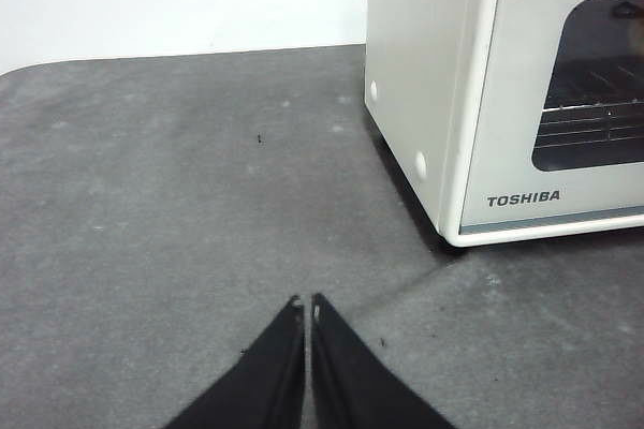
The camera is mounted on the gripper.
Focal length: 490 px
How big is the sideways gap from the hand to the oven at pixel (430,95), and which way (inches)? A rough figure will do.
right: 3 inches
